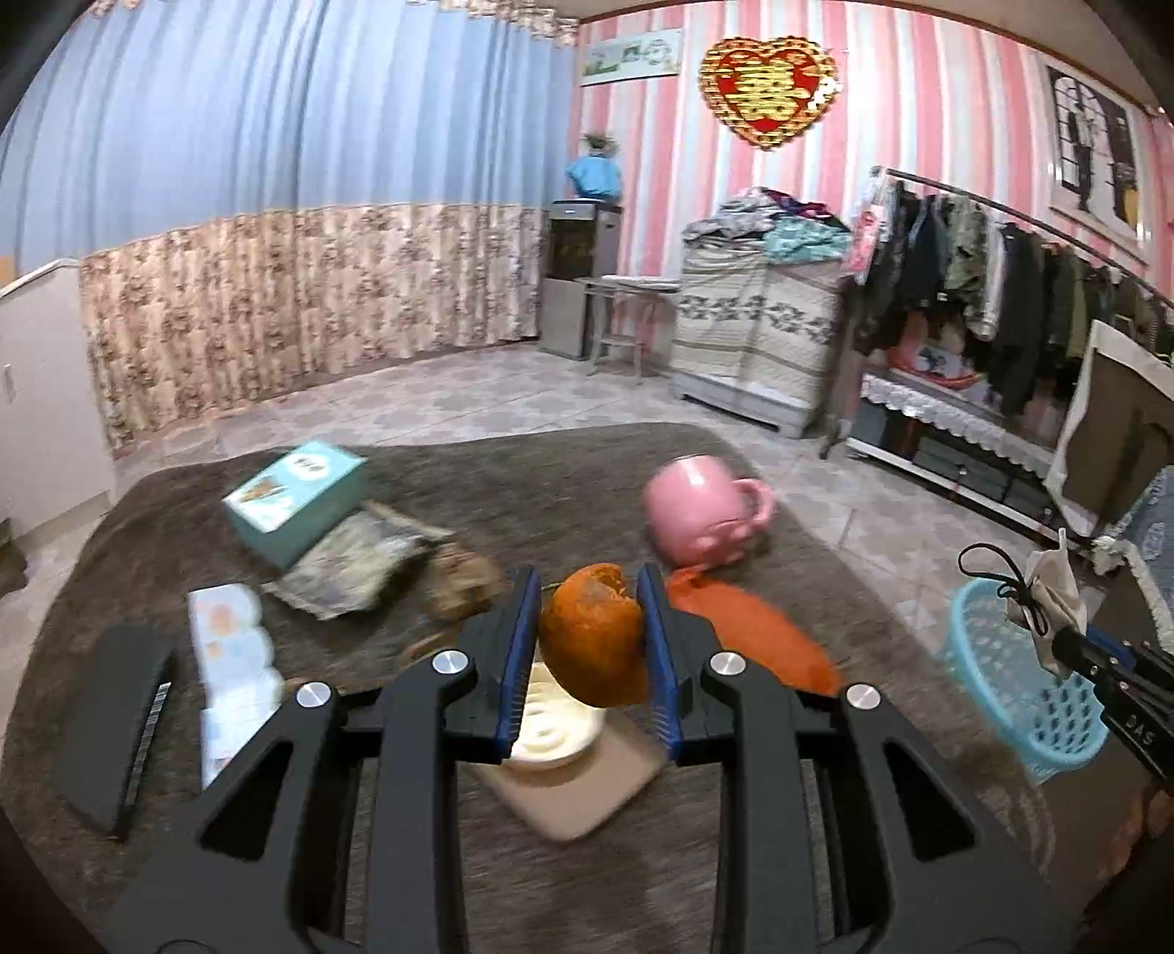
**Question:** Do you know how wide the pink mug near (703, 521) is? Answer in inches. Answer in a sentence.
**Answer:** A gripper closing on the pink mug near (703, 521) needs an opening of about 3.4 in.

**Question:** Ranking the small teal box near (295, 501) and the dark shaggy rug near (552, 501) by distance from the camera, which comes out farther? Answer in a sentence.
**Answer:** Between the small teal box near (295, 501) and the dark shaggy rug near (552, 501), the one lying at greater depth is the dark shaggy rug.

